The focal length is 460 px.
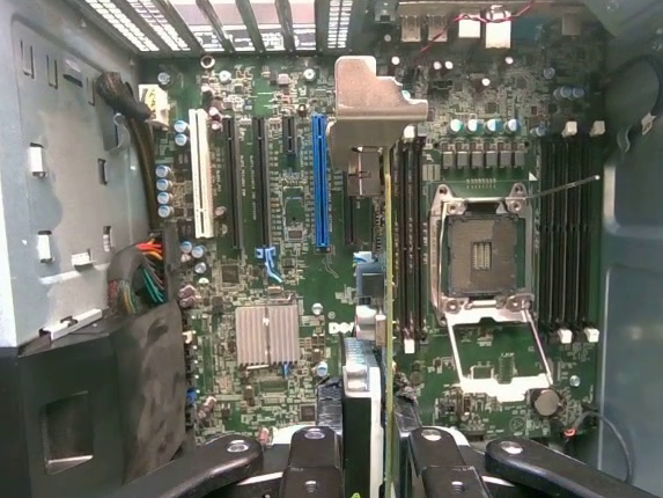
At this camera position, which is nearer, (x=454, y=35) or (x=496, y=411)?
(x=454, y=35)

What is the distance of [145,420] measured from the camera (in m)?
0.243

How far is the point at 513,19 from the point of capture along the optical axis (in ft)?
0.980

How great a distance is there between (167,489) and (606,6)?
1.039ft

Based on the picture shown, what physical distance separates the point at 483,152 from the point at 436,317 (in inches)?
4.85

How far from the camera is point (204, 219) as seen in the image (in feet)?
1.026

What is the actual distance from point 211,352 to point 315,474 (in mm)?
260

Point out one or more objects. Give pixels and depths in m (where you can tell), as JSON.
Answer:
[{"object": "thin dark gpu", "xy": [373, 104], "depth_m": 0.117}, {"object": "green motherboard", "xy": [286, 243], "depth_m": 0.327}, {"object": "raised silver socket lever", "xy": [558, 187]}]

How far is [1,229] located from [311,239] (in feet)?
0.614

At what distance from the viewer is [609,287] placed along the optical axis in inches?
12.82

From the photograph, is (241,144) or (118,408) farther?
(241,144)

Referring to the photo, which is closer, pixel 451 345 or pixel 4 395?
pixel 4 395

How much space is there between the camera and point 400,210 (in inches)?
12.77

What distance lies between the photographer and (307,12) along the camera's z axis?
25.4 cm

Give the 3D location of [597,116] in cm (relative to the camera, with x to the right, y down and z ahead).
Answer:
(19.2, -9.6, 32.3)

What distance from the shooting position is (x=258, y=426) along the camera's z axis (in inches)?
13.32

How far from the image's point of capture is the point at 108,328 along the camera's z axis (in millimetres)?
224

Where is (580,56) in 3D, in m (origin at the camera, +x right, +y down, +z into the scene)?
(0.178, -0.138, 0.321)
